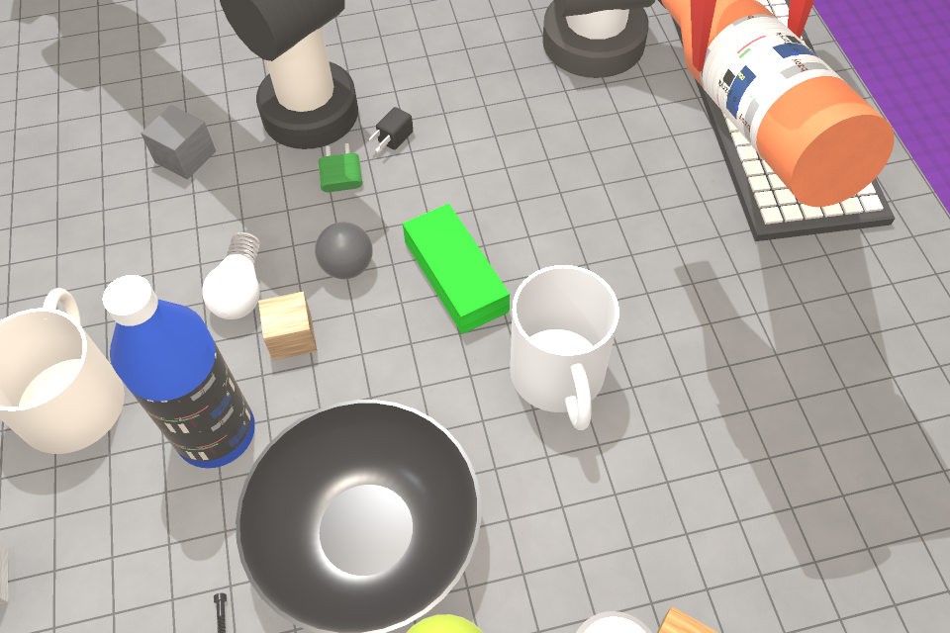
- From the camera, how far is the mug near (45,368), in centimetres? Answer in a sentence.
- The camera sees the mug near (45,368) at a depth of 76.0 cm.
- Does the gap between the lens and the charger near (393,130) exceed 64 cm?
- yep
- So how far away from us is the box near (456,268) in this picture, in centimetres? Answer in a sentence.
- The camera sees the box near (456,268) at a depth of 77.6 cm.
